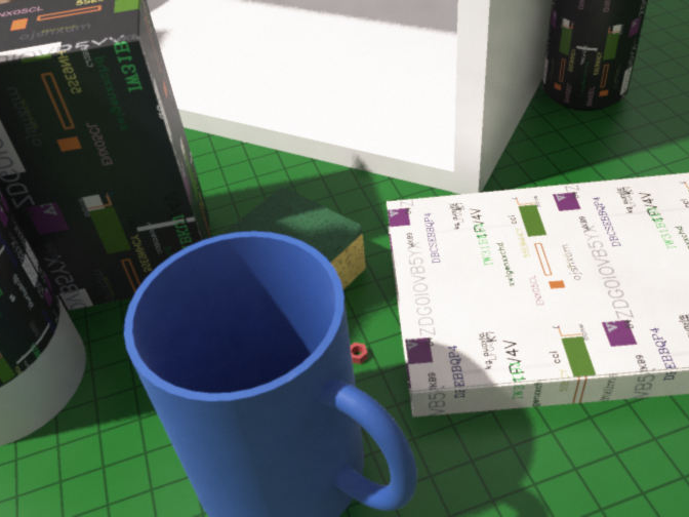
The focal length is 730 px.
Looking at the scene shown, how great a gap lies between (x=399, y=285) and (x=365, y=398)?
0.474ft

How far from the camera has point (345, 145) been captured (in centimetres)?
49.3

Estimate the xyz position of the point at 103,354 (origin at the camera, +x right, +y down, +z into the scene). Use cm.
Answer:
(-13.5, 5.3, 40.5)

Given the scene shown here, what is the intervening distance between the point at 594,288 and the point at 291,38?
344 millimetres

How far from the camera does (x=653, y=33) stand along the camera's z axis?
1.940 feet

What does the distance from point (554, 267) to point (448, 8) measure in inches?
12.20

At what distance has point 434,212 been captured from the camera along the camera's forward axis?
0.432 m

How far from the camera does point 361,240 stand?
414 mm

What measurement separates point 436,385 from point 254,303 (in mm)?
95

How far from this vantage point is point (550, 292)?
381 millimetres

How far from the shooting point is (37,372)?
1.173 feet

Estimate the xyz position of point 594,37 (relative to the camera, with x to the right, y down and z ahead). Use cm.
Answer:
(16.4, -14.5, 47.9)

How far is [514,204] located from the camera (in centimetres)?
43.1

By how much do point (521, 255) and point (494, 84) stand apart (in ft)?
0.346

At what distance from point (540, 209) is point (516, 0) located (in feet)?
0.401

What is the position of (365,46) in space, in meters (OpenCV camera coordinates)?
(0.017, -0.169, 0.583)

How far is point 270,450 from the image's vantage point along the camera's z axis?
266mm

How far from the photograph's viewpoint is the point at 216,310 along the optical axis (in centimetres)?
32.0
